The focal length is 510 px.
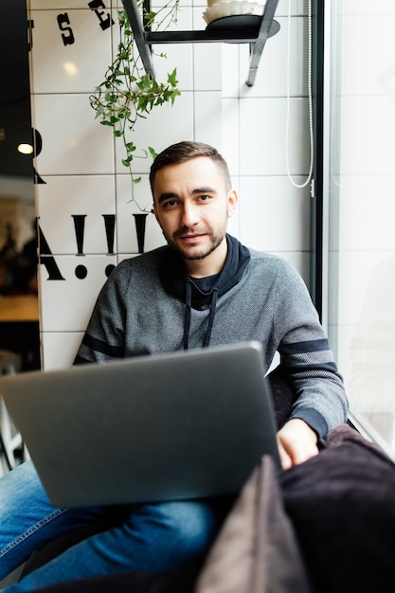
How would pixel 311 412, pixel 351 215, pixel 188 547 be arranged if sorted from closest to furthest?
pixel 188 547, pixel 311 412, pixel 351 215

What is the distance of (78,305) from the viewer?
1815 mm

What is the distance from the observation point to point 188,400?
2.41 feet

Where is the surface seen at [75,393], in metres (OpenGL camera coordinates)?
(-0.18, -0.14, -0.76)

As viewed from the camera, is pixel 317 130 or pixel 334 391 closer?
pixel 334 391

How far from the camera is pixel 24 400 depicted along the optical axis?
80 centimetres

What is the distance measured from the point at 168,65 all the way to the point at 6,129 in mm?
611

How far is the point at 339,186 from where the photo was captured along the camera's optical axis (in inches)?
65.2

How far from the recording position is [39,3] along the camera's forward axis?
1.73 metres

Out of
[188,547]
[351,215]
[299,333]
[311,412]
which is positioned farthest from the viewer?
[351,215]

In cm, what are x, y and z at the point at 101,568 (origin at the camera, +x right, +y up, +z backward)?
(-16, -46, -87)

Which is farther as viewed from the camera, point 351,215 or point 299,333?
point 351,215

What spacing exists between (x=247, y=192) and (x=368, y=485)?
124 centimetres

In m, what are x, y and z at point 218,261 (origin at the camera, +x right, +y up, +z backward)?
(0.06, 0.10, -1.47)

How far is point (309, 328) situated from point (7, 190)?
4.00 ft

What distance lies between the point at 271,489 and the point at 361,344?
939 mm

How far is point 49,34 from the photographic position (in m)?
1.74

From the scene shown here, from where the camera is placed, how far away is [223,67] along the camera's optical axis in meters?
1.73

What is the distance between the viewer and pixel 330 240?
5.67ft

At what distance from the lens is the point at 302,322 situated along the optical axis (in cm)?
133

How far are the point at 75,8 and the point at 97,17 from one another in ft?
0.26

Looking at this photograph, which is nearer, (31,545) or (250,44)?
(31,545)

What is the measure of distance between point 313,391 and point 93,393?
2.03ft
